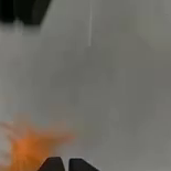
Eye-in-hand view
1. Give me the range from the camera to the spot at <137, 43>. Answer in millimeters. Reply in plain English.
The spot at <137, 43> is at a depth of 151 millimeters.
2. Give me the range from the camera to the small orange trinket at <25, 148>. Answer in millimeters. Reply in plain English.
The small orange trinket at <25, 148> is at a depth of 135 millimeters.
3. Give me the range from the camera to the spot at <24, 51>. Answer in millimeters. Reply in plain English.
The spot at <24, 51> is at a depth of 162 millimeters.
